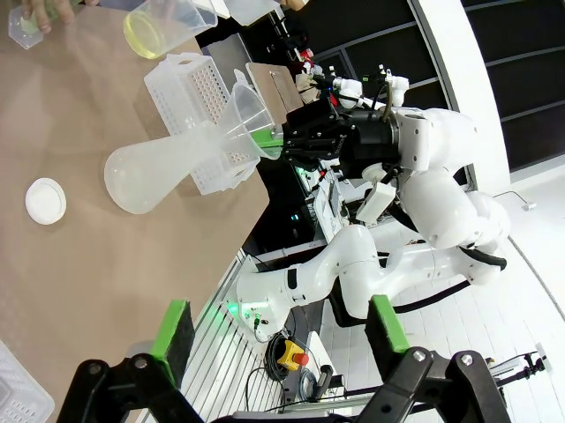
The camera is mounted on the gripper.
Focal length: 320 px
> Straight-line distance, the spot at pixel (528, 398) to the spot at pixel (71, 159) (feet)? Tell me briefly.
Somewhere around 8.4 feet.
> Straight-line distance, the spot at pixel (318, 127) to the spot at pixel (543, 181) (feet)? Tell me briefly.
Somewhere around 15.7 feet.
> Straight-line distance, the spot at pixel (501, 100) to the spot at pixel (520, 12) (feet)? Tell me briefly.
Somewhere around 4.4 feet.
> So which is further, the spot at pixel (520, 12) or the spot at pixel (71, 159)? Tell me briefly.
the spot at pixel (520, 12)
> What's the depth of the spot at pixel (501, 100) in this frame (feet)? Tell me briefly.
It's roughly 11.2 feet from the lens.
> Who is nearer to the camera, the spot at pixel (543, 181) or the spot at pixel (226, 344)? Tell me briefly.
The spot at pixel (226, 344) is nearer the lens.
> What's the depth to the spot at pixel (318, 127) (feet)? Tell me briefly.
Close to 1.2 feet.
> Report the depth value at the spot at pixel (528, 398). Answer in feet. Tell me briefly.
Somewhere near 4.6 feet.
